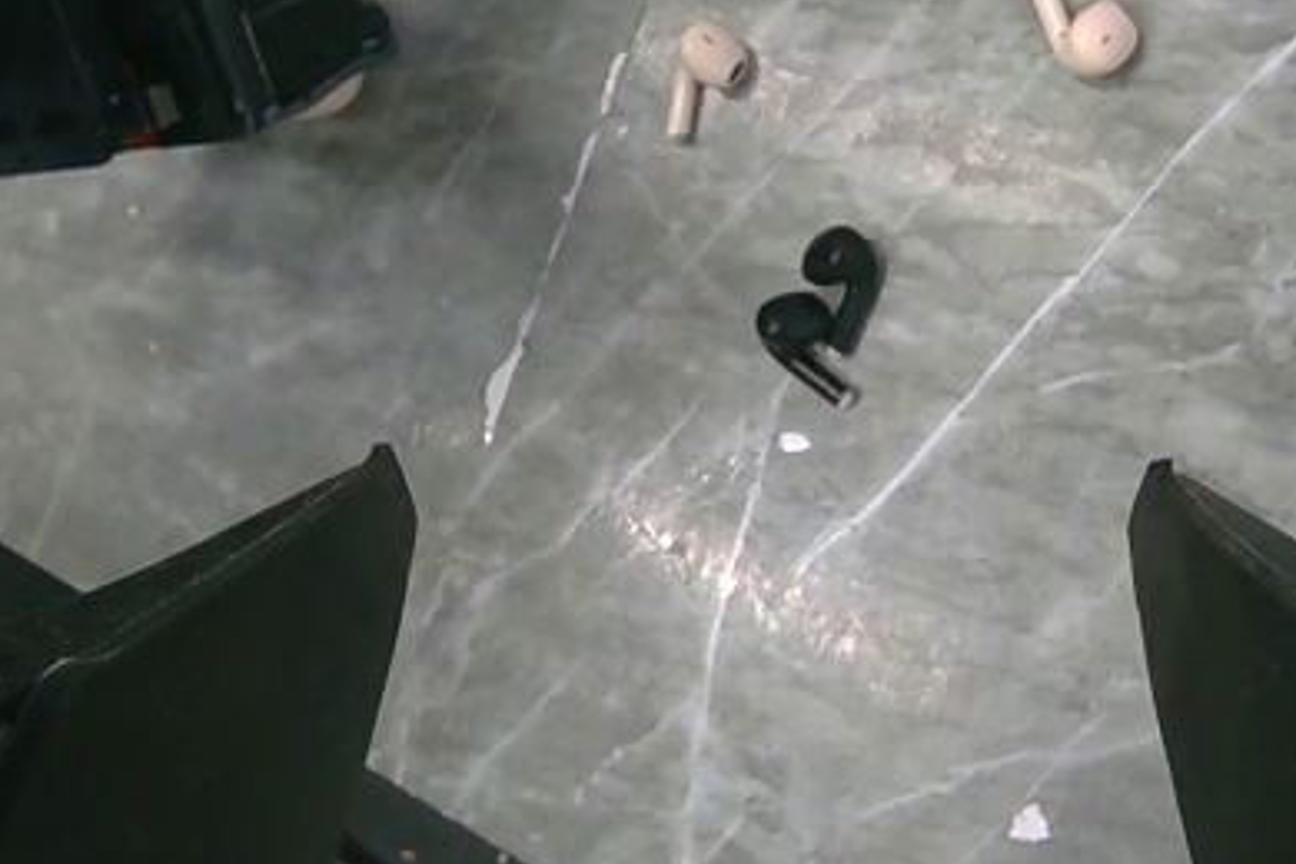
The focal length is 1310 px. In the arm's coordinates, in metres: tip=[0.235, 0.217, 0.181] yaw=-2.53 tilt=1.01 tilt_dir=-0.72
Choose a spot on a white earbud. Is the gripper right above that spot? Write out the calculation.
White earbud: at (1094, 44)
Where the gripper would land: (1058, 478)
Gap right in the image: about 0.013 m
Gap up in the image: about 0.100 m
Image right, in the arm's axes = (cos(yaw), sin(yaw)) = (cos(-2.53), sin(-2.53)) = (-0.819, -0.574)
Image up, in the arm's axes = (-sin(yaw), cos(yaw)) = (0.574, -0.819)
Move = gap right * image right + gap up * image up = 0.013 * (-0.819, -0.574) + 0.100 * (0.574, -0.819) = (0.047, -0.089) m
Goal = tip + move = (0.235, 0.217) + (0.047, -0.089) = (0.282, 0.128) m
Length of the move = sqrt(0.047^2 + (-0.089)^2) = 0.101 m
Lined up (within 0.02 m)? 0.101 >= 0.02, so no
